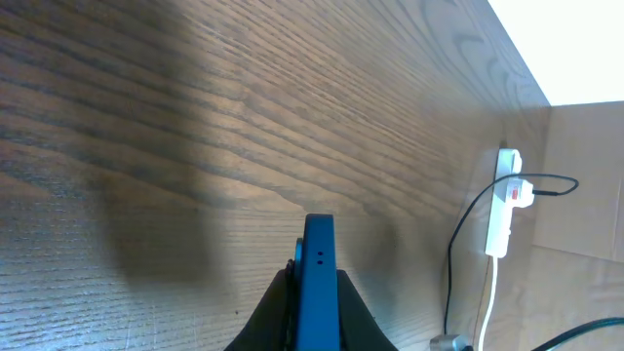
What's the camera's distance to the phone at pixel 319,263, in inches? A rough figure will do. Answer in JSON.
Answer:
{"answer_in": 3}
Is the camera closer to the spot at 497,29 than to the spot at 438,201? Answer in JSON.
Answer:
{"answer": false}
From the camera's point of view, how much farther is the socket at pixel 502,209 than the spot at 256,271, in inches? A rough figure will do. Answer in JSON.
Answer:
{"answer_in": 14}
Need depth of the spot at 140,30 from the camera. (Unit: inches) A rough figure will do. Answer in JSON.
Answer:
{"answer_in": 6}
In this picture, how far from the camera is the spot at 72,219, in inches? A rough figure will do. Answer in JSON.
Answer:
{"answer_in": 6}
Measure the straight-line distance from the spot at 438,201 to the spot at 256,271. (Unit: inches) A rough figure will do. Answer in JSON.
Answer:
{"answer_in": 12}
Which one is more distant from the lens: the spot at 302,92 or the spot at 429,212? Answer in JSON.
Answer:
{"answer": "spot at 429,212"}
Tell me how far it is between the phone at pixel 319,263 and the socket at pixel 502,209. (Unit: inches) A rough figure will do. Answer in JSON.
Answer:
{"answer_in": 24}
